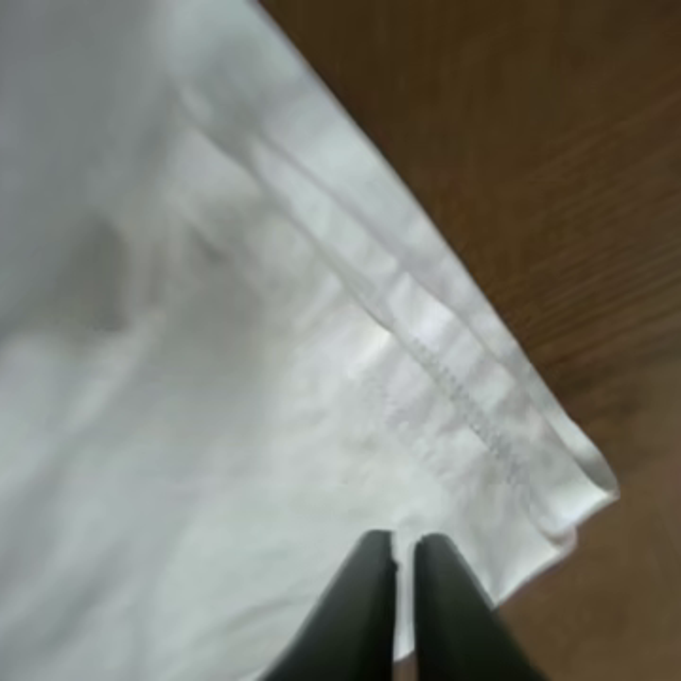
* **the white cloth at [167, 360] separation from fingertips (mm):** 130
